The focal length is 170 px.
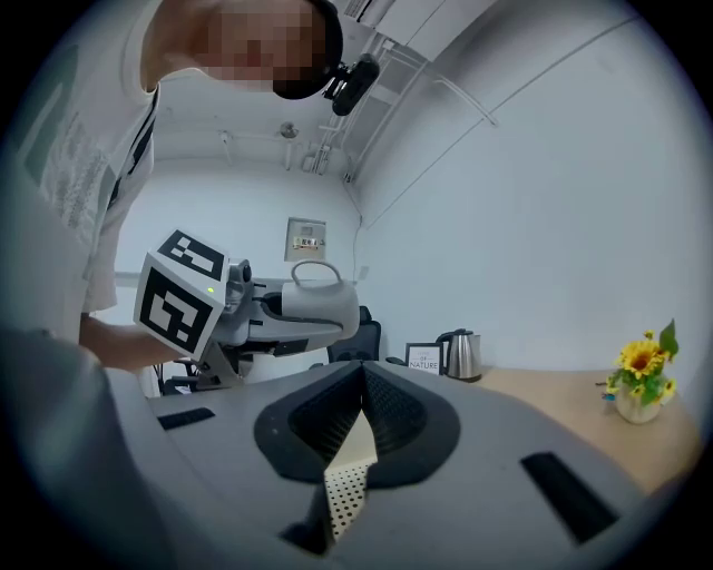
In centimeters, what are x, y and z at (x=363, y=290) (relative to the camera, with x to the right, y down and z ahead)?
(6.3, 11.8, 204.1)

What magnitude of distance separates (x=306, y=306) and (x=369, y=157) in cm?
236.8

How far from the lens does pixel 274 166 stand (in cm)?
190.7

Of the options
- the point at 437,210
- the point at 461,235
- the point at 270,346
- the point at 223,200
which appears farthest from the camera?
the point at 223,200

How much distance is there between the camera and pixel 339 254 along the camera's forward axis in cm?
205.0

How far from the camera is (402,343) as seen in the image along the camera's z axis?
4.541 feet

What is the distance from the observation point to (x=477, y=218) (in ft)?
2.63

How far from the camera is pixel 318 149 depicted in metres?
1.78

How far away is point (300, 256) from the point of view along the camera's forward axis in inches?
73.54

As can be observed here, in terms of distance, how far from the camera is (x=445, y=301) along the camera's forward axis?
1.01m

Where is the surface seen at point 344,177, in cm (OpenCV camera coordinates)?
(-20.2, -151.3, 225.2)

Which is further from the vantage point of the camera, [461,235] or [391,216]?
[391,216]

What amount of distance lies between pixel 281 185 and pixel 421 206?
69.75 inches

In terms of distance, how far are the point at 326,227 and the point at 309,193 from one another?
552 mm

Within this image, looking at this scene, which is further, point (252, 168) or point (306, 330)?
point (252, 168)

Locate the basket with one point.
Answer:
(340,502)

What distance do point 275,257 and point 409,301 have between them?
145.9 centimetres

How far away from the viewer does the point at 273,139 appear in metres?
1.51
